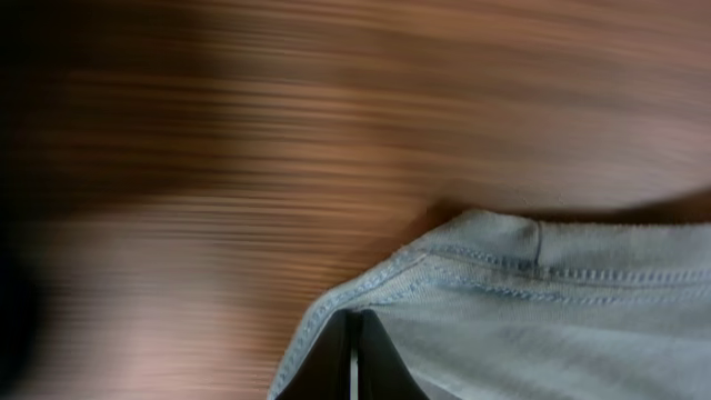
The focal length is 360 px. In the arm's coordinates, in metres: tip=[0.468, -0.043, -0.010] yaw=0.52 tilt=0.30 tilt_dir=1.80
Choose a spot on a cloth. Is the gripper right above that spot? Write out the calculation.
Cloth: pixel (534, 310)
Where the gripper would land: (351, 319)
Error right in the image ≈ 0.054 m
Error up in the image ≈ 0.000 m
Image right, in the arm's axes = (cos(yaw), sin(yaw)) = (cos(0.52), sin(0.52)) = (0.868, 0.497)
Image up, in the arm's axes = (-sin(yaw), cos(yaw)) = (-0.497, 0.868)
Move = error right × image right + error up × image up = 0.054 × (0.868, 0.497) + 0.000 × (-0.497, 0.868) = (0.047, 0.027) m
Target = tip + move = (0.468, -0.043) + (0.047, 0.027) = (0.515, -0.016) m
Distance to move = √(0.047² + 0.027²) = 0.054 m
Lined up (within 0.02 m)? 0.054 ≥ 0.02, so no
